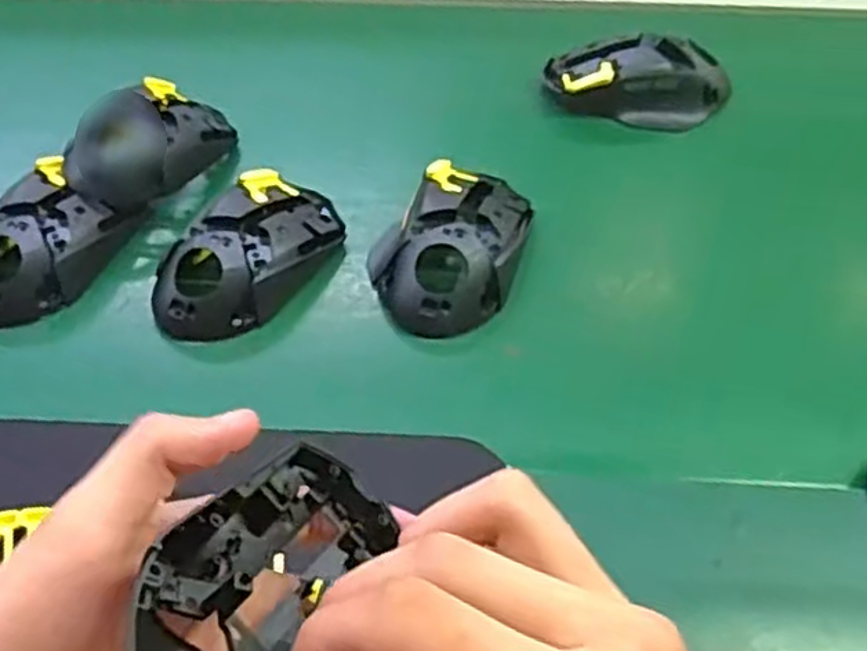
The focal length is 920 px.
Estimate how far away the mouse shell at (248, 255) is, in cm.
48.2
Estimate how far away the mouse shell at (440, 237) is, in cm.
48.4
